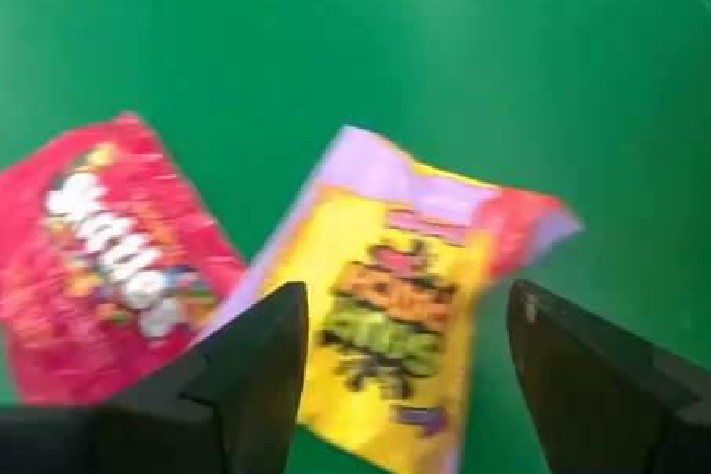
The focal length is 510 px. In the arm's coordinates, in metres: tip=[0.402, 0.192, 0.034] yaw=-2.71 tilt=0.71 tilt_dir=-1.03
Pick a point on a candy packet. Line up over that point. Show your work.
Candy packet: pixel (401, 236)
Going straight down, the gripper lands at: (412, 324)
Offset right in the image ≈ -0.002 m
Offset up in the image ≈ 0.024 m
Image right, in the arm's axes = (cos(yaw), sin(yaw)) = (cos(-2.71), sin(-2.71)) = (-0.908, -0.418)
Image up, in the arm's axes = (-sin(yaw), cos(yaw)) = (0.418, -0.908)
Move = offset right × image right + offset up × image up = -0.002 × (-0.908, -0.418) + 0.024 × (0.418, -0.908) = (0.012, -0.021) m
New position = tip + move = (0.402, 0.192) + (0.012, -0.021) = (0.414, 0.171) m
Length of the move = √(0.012² + (-0.021)²) = 0.024 m
Lined up already (within 0.02 m)? 0.024 ≥ 0.02, so no
